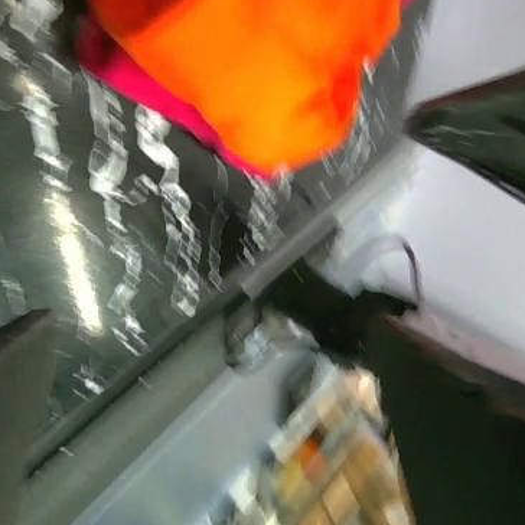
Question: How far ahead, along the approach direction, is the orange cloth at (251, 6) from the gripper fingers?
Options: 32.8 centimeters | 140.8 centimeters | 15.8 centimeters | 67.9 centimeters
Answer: 15.8 centimeters

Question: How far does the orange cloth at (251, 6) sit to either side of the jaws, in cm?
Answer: right by 1.5 centimeters

